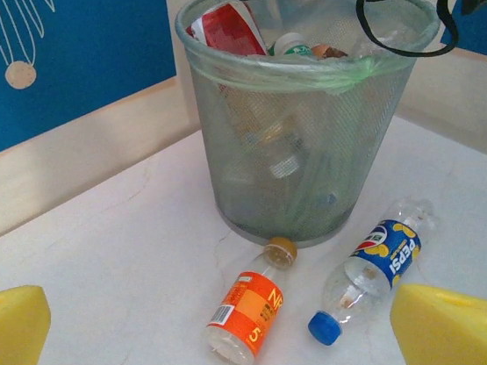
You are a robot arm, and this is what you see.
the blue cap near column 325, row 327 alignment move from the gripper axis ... Right by 11 cm and down by 22 cm
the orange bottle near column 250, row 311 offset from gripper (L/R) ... Right by 3 cm
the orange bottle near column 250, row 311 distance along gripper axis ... 19 cm
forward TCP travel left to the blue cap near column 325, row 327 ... 18 cm
